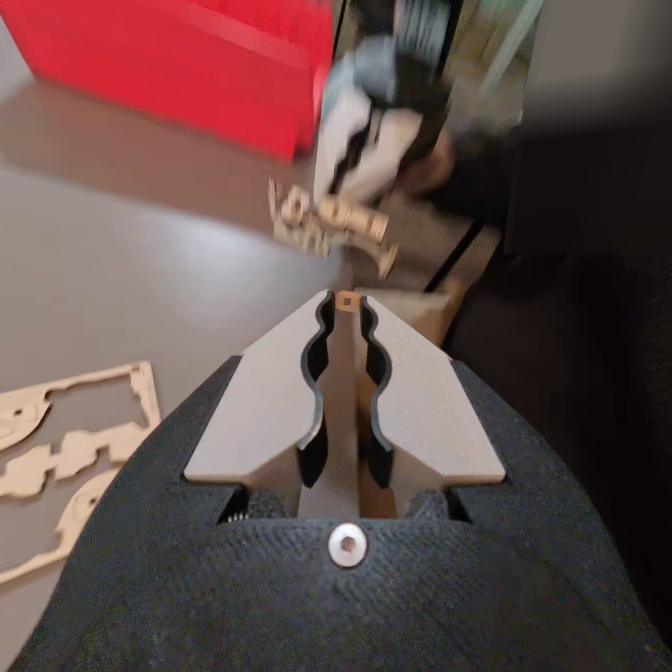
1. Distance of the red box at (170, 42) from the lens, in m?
Its depth is about 0.289 metres.
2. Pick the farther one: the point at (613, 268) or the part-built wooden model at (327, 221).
The point at (613, 268), it's more distant.
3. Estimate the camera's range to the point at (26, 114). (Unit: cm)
Maybe 30.3 centimetres.
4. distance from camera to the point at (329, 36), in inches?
That's 16.5 inches.
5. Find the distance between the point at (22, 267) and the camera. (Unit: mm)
Around 228 millimetres.
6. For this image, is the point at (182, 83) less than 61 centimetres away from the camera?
yep
